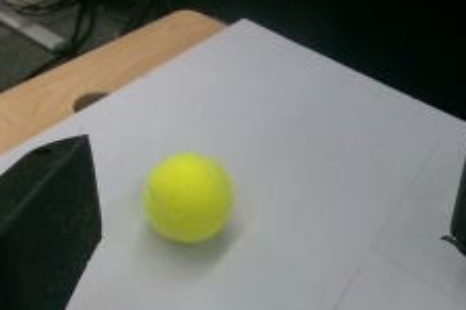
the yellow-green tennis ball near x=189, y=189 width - 62mm
